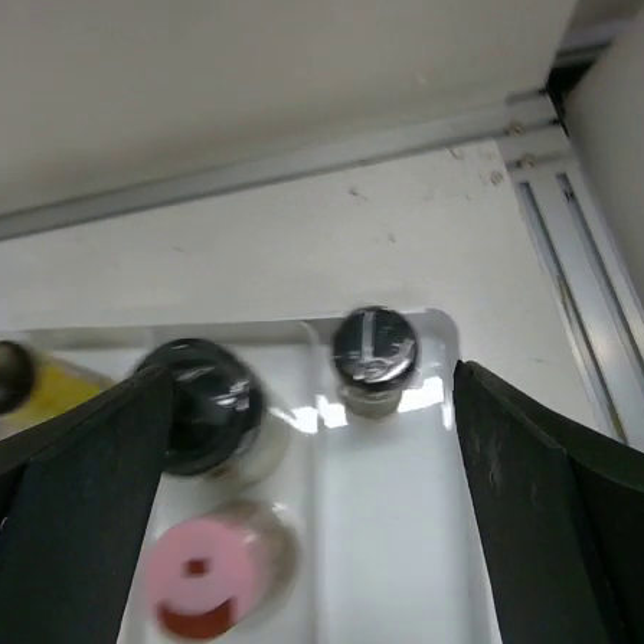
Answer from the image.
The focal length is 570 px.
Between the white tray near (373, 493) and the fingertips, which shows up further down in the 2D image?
the white tray near (373, 493)
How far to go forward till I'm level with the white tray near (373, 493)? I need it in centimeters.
4.9
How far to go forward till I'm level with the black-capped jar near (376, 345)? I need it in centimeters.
7.3
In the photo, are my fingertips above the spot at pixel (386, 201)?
no
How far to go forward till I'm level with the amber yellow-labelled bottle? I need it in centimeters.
5.5
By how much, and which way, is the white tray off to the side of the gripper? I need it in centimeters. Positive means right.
+3.0
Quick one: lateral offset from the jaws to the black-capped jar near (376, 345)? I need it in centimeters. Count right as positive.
+2.6
